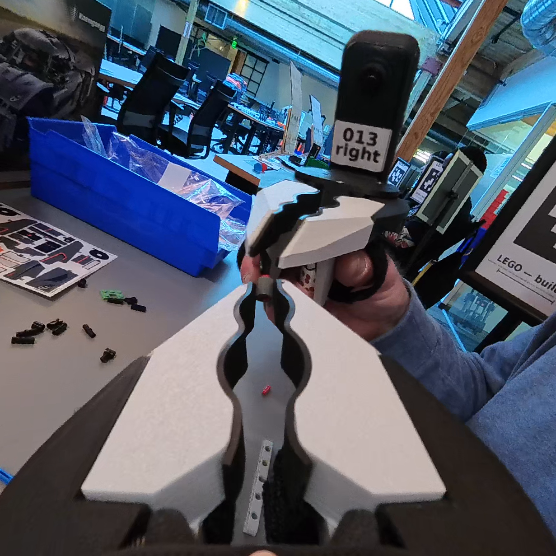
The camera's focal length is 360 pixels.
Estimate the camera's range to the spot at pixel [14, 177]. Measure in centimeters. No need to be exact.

56 cm

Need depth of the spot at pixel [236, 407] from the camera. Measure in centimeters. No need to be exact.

8 cm

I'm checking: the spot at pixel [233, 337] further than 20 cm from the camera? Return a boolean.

false

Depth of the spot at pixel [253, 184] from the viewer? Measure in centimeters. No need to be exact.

182 cm

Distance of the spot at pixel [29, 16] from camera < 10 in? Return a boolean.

false

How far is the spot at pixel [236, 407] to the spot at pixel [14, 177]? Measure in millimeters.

644 mm

